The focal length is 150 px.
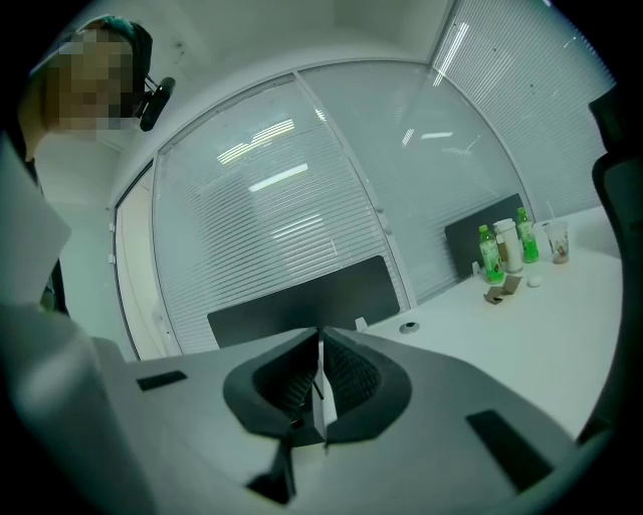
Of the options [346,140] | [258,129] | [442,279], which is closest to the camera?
[442,279]

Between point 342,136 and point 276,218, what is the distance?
498 mm

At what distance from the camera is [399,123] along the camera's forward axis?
0.591 meters

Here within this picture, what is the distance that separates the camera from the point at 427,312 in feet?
1.481

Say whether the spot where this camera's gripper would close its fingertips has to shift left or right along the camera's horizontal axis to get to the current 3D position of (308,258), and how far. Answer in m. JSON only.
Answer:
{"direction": "left", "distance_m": 0.039}

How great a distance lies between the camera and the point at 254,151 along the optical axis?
651 millimetres

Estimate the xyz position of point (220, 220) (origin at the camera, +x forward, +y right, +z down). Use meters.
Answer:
(0.633, -0.475, -0.161)

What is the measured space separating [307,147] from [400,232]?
22.38 inches

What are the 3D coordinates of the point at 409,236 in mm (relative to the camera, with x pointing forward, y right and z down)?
(559, 358, -72)

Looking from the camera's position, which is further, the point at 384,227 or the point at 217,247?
the point at 217,247

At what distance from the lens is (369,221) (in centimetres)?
57.9

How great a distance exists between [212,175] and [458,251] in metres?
1.247

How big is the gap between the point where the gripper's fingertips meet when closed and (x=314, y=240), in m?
0.499

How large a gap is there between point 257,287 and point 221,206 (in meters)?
0.430

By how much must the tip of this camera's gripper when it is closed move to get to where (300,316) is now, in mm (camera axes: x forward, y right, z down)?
(434, -67, 178)

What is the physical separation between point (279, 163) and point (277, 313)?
656 millimetres

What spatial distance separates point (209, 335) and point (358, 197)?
0.946m

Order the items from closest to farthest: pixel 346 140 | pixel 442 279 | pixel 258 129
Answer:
pixel 442 279 → pixel 346 140 → pixel 258 129

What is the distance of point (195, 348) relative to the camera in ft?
1.968

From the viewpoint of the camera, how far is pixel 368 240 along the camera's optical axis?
0.576 metres

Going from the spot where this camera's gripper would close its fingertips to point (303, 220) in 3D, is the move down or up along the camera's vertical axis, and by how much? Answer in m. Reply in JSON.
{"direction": "up", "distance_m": 0.191}

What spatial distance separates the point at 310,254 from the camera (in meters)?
0.591

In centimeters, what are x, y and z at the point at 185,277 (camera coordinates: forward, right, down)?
(62.9, -70.5, 11.6)

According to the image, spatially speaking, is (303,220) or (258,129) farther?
(258,129)

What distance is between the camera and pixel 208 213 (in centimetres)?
64.3

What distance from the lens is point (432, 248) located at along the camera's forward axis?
1.803 ft
